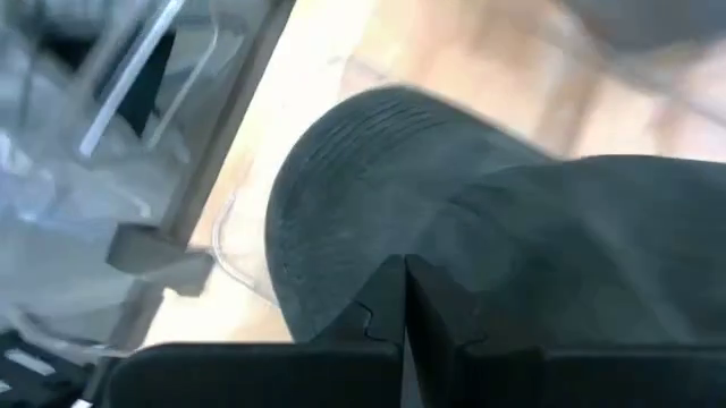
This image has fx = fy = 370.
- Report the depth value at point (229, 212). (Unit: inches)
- 8.1 in.
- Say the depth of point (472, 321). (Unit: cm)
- 6.5 cm.
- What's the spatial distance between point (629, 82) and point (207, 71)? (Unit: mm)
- 239 mm.
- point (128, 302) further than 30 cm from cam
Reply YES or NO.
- NO.
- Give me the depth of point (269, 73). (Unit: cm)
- 21.1 cm.
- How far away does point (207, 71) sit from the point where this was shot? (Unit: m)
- 0.214 m.
